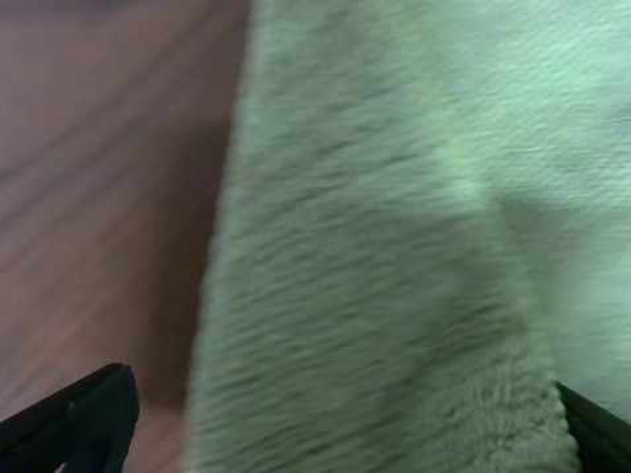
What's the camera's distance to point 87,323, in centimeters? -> About 13.4 cm.
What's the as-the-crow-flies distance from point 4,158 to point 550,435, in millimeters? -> About 182 mm, straight-line.
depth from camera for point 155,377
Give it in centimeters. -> 12.6 cm.
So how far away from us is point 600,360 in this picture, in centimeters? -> Approximately 9.5 cm.
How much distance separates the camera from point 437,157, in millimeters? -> 100 mm from the camera.
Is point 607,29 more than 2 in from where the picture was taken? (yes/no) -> yes
